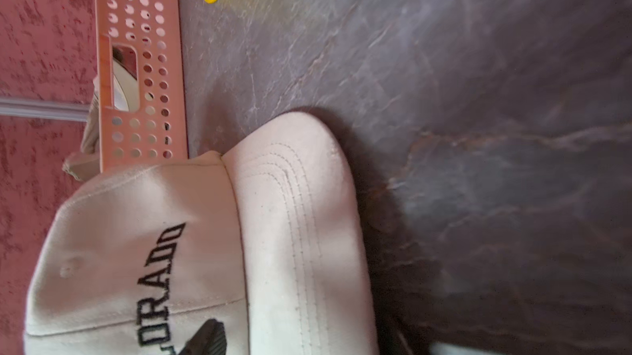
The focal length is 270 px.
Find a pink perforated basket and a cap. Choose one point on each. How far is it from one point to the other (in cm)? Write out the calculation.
Pink perforated basket: pixel (136, 7), depth ≈ 29.4 cm
Cap: pixel (227, 238), depth ≈ 14.5 cm
Gap in the image plane ≈ 24.8 cm
Depth gap = 29.4 - 14.5 = 14.9 cm
Distance = √(gap in the image plane² + depth gap²) = √(24.8² + 14.9²) = 28.9 cm
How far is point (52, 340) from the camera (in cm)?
12.4
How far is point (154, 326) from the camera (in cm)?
12.6
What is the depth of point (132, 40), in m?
0.288
